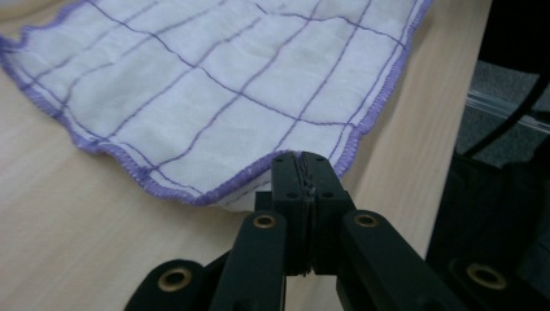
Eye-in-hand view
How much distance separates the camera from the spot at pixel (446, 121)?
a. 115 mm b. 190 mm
b
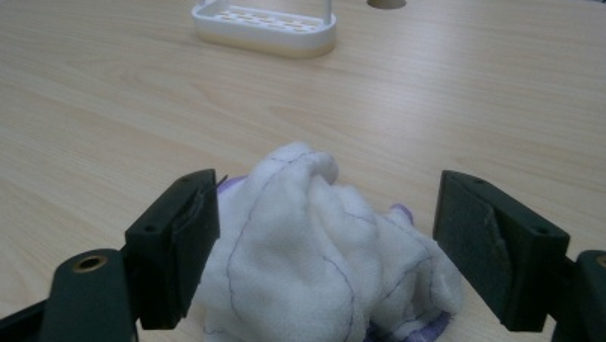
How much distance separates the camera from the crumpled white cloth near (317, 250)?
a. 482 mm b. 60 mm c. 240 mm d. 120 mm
d
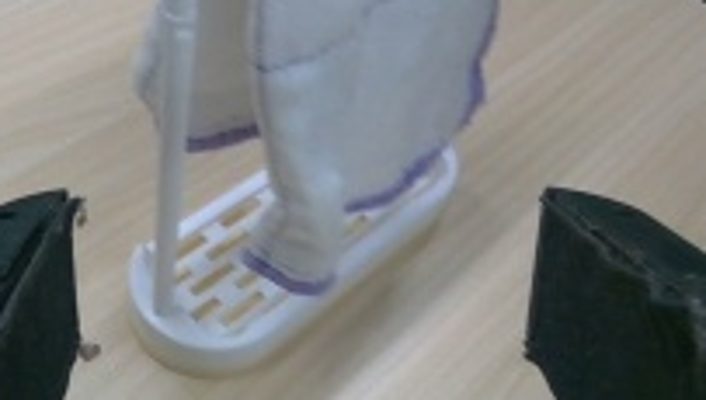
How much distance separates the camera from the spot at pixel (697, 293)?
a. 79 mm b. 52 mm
a
